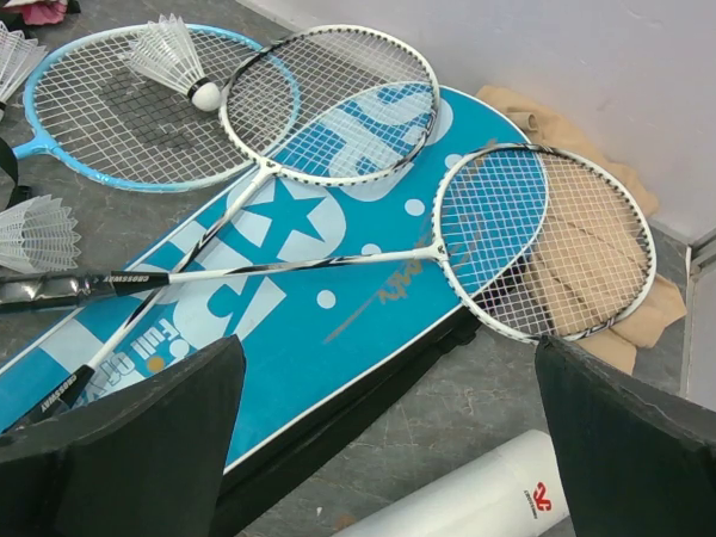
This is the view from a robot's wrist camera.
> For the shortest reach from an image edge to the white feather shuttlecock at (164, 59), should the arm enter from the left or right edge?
left
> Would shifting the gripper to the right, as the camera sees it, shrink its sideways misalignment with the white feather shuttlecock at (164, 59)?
no
